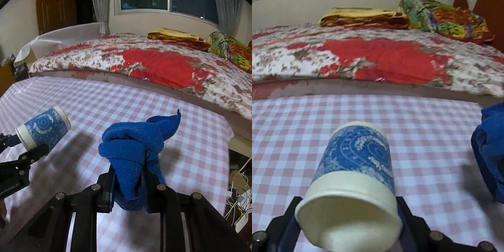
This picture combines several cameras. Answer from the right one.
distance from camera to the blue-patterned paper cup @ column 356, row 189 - 3 inches
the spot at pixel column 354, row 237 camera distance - 3 inches
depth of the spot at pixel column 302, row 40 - 20 inches
